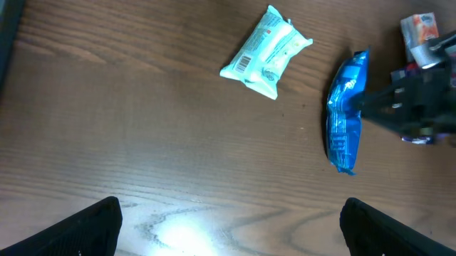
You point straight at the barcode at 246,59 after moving 2.2 cm right and 1.9 cm up.
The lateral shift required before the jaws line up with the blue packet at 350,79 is 17.7 cm right.
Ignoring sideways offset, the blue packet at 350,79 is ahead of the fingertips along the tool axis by 26.4 cm.
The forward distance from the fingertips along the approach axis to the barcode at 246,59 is 25.0 cm.
